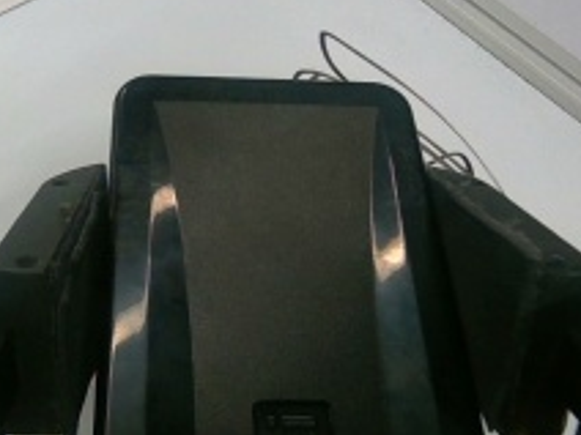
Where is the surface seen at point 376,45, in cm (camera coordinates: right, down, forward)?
(2.4, -5.0, 17.6)

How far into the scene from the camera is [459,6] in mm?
188

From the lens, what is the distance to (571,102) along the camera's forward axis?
0.179m

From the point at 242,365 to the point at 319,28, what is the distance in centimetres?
12.7

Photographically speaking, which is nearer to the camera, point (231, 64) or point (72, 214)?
point (72, 214)

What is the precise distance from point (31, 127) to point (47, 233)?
82 millimetres

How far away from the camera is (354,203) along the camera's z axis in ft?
0.275

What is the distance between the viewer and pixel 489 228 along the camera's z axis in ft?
0.259

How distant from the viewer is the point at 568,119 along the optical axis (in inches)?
7.02

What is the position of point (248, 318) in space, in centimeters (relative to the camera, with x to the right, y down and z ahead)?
(-0.5, 1.3, 7.4)

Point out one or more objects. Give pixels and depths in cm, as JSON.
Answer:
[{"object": "black eraser", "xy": [272, 285], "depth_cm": 7.7}]

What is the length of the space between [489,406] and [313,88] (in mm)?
49

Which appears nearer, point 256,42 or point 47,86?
point 47,86

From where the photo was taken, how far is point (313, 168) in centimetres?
8.5

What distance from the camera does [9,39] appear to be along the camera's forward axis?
15.2 centimetres

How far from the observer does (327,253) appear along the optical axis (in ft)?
0.262

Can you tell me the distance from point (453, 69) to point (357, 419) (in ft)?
0.431

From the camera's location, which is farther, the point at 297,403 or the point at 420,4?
the point at 420,4
